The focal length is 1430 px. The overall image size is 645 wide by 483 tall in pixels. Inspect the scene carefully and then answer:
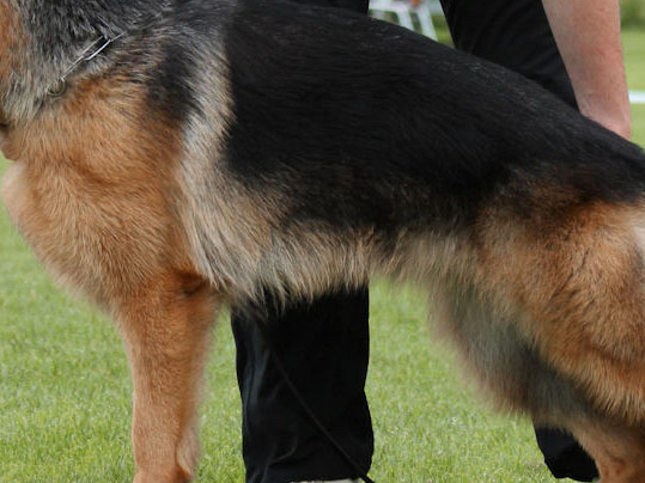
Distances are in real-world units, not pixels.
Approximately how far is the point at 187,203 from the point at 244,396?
0.77 metres

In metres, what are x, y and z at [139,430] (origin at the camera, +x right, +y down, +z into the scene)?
(-0.42, 0.44, 3.30)

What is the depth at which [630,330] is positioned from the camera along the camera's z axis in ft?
10.5

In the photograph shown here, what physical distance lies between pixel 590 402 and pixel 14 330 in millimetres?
2381

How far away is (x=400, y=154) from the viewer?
3.20 m

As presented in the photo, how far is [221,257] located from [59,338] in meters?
1.98

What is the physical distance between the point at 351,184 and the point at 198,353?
528 millimetres

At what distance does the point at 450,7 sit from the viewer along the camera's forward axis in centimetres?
383

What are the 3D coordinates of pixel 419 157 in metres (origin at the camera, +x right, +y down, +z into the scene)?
(0.22, -0.19, 3.18)

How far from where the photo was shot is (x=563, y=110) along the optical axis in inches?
130

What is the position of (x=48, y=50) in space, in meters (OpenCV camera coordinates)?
(-0.64, -0.44, 3.29)

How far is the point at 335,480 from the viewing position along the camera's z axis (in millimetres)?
3719

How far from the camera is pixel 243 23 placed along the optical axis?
337cm

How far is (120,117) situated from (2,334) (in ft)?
6.93

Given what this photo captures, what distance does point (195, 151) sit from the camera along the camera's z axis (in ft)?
10.7

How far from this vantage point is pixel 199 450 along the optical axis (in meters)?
3.41

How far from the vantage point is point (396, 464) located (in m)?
4.03

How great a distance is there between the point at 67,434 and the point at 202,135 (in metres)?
1.21
